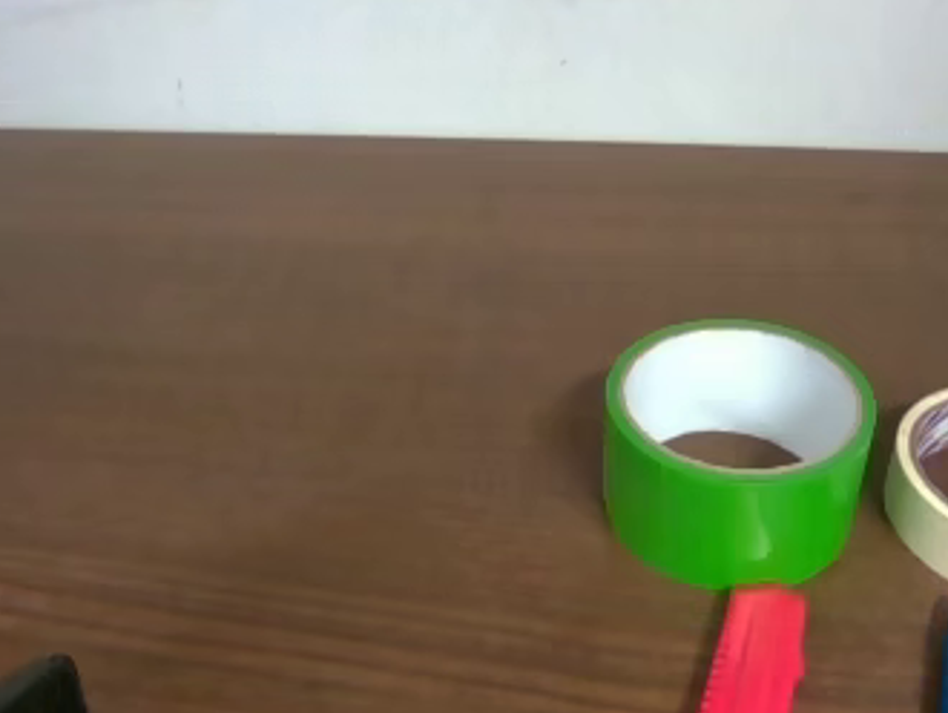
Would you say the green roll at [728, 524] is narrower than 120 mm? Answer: Yes
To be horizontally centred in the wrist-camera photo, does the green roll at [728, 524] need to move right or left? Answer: left
